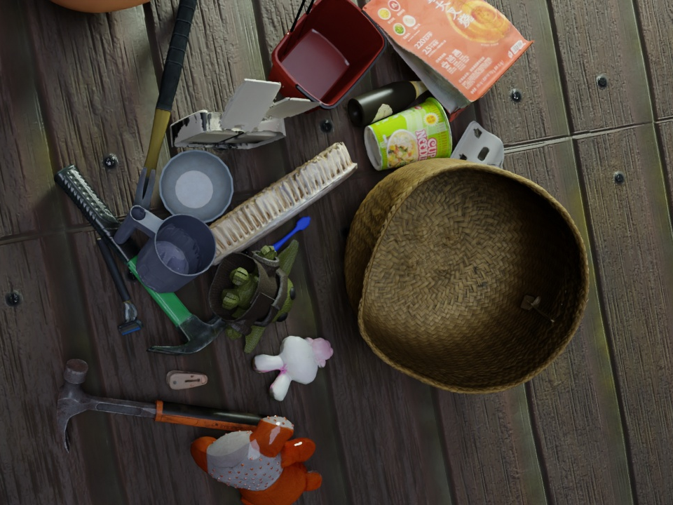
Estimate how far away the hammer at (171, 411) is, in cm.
91.6
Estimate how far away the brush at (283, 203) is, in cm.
93.5
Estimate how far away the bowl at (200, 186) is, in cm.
93.4
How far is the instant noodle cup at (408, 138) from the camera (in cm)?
97.7
